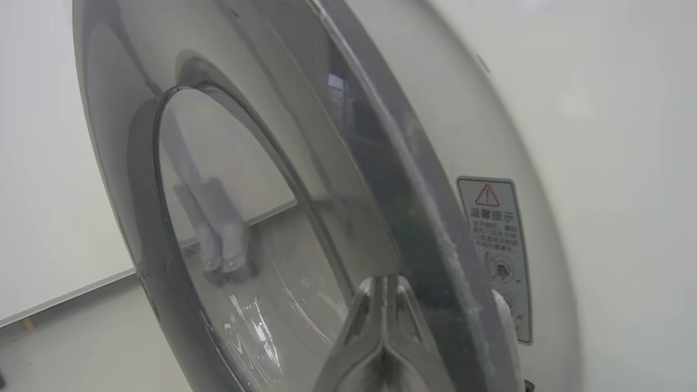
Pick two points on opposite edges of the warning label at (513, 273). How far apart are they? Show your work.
Physical size ≈ 7.6 cm
Endpoints: (483, 178), (533, 335)
Apparent size = sqrt((533 - 483)^2 + (335 - 178)^2) = 165 px
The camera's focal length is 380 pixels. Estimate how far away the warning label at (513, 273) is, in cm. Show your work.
Distance = focal length * physical size / apparent size = 380 * 7.6 / 165 = 17.5 cm
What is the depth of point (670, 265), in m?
0.124
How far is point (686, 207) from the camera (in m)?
0.116
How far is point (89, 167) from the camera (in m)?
0.904
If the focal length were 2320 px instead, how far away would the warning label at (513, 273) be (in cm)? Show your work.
Distance = focal length * physical size / apparent size = 2320 * 7.6 / 165 = 106.9 cm
